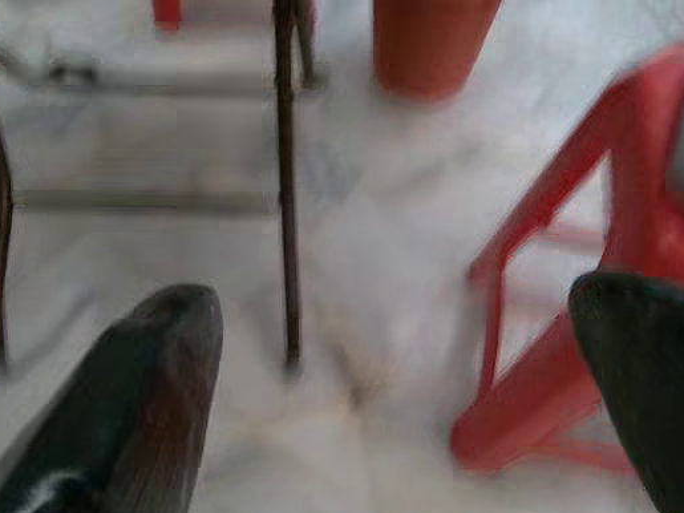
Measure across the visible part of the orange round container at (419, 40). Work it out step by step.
Actual size: about 19.9 cm
Edges: (372, 40), (484, 40)
Size in the image = 484 - 372 = 112 px
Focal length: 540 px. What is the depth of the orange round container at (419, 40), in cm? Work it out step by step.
Depth = focal length * actual size / size in the image = 540 * 19.9 / 112 = 95.9 cm
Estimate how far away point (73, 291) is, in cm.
83.1
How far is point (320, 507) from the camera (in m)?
0.724
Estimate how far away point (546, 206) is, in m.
0.661
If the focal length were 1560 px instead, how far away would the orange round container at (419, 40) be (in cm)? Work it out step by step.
Depth = focal length * actual size / size in the image = 1560 * 19.9 / 112 = 277.2 cm
